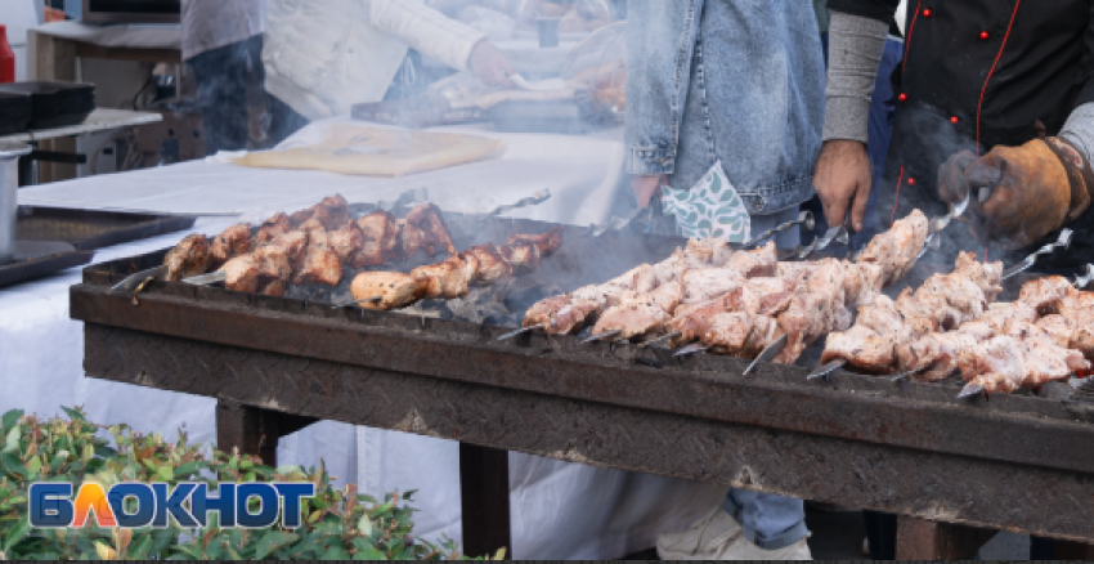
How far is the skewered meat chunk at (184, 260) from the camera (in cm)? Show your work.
Edges: (163, 261), (211, 261)
Physical size ≈ 13.7 cm
Size in pixels = 211 - 163 = 48 px
Focal length ≈ 930 px
Depth = focal length * physical size / size in pixels = 930 * 13.7 / 48 = 265.4 cm
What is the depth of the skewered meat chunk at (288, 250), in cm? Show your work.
Edges: (292, 230), (292, 271)
Physical size ≈ 12.1 cm
Size in pixels = 271 - 230 = 41 px
Depth = focal length * physical size / size in pixels = 930 * 12.1 / 41 = 274.5 cm
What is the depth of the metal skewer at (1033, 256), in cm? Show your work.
Edges: (1002, 280), (1072, 230)
Physical size ≈ 25.5 cm
Size in pixels = sqrt((1072 - 1002)^2 + (280 - 230)^2) = 86 px
Depth = focal length * physical size / size in pixels = 930 * 25.5 / 86 = 275.8 cm
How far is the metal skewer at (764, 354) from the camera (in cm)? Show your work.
Edges: (742, 375), (788, 335)
Physical size ≈ 12.7 cm
Size in pixels = sqrt((788 - 742)^2 + (375 - 335)^2) = 61 px
Depth = focal length * physical size / size in pixels = 930 * 12.7 / 61 = 193.6 cm
